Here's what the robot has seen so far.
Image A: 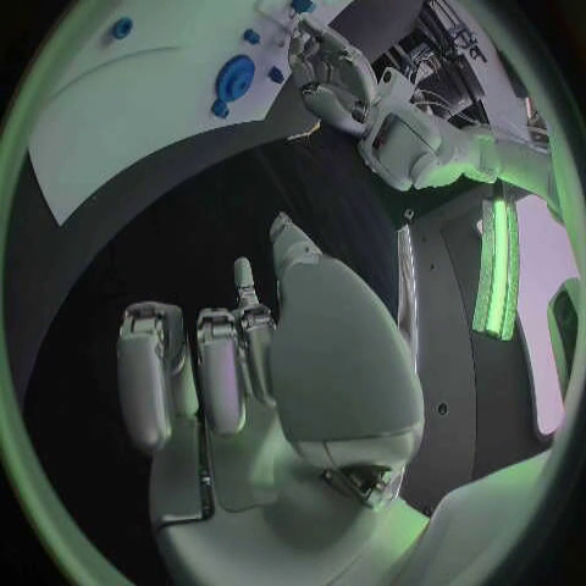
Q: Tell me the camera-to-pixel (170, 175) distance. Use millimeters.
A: 215
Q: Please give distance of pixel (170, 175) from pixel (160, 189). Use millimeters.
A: 27
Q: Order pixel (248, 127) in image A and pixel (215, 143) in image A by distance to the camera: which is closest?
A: pixel (215, 143) in image A
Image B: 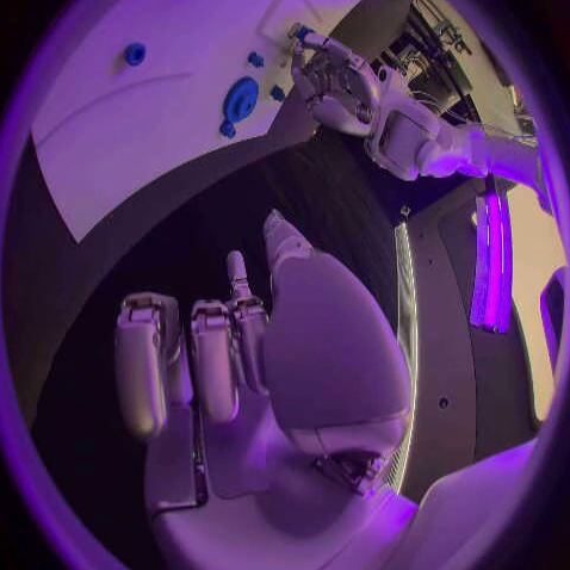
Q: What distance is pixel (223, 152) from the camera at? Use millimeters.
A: 267
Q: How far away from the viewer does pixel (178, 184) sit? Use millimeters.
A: 218
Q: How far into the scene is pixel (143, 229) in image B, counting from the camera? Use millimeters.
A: 202
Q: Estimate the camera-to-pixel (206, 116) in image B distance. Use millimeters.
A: 153
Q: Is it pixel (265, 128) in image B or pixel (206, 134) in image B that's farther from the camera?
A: pixel (265, 128) in image B
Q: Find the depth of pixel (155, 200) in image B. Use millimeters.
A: 191
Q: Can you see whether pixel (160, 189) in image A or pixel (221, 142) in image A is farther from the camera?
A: pixel (221, 142) in image A
